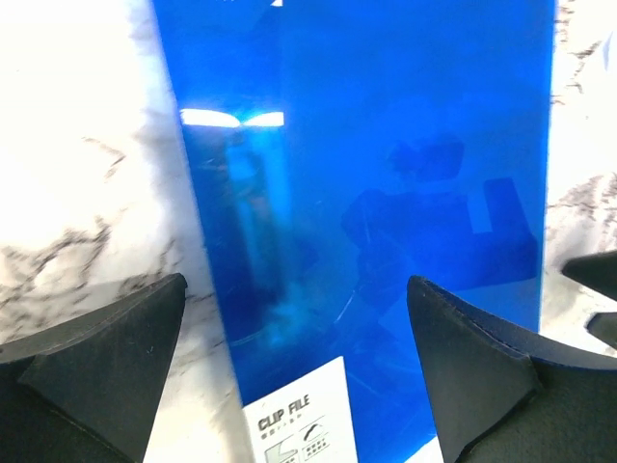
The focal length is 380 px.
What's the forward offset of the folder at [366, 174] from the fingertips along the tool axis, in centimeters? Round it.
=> 6 centimeters in the pointing direction.
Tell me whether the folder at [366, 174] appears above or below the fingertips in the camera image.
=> The folder at [366, 174] appears above the fingertips in the camera image.
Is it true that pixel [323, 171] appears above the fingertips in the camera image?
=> Yes.
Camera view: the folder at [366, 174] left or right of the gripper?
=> Right.
